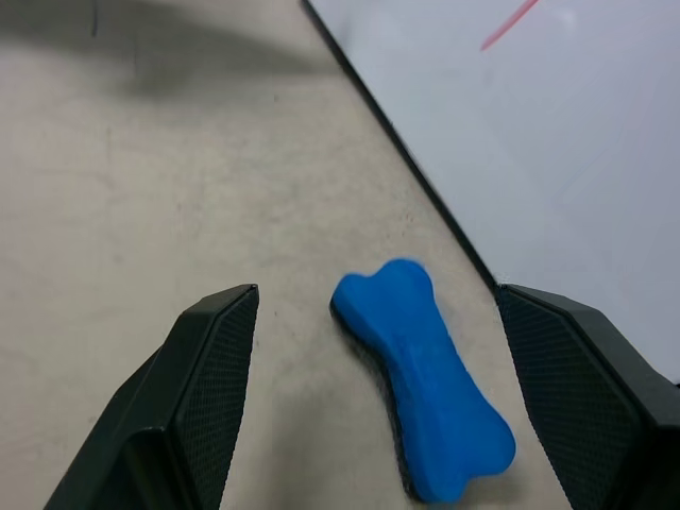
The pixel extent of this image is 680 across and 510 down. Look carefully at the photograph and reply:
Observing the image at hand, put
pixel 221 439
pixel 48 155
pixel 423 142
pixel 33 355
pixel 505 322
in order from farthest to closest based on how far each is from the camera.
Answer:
pixel 423 142
pixel 48 155
pixel 33 355
pixel 505 322
pixel 221 439

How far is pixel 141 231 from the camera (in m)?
0.162

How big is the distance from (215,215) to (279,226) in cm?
2.7

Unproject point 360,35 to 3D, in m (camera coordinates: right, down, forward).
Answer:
(0.015, -0.125, 0.237)

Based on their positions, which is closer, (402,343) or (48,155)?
(402,343)

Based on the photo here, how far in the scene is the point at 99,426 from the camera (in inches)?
2.38

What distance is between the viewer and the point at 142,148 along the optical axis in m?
0.186

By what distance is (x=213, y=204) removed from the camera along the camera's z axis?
178 millimetres

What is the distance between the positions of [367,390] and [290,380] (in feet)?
0.091

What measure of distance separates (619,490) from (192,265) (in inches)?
5.51

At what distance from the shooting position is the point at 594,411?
0.067 meters

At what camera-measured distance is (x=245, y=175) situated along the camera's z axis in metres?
0.193

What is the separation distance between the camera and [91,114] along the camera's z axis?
0.190 meters

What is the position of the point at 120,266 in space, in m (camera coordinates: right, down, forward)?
(-0.077, 0.004, 0.151)

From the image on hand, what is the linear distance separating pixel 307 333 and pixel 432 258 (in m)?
0.071

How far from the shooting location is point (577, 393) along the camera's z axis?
0.071 m

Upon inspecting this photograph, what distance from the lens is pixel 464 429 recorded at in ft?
0.433

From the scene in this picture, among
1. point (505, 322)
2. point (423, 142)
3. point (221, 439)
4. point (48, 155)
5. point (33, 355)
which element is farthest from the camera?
point (423, 142)

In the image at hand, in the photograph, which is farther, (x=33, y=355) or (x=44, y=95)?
(x=44, y=95)

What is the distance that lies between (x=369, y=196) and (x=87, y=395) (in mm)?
141

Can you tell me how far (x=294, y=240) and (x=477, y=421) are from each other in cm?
9.7

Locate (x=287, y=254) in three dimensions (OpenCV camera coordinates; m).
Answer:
(-0.019, 0.000, 0.174)

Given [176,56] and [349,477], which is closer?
[349,477]
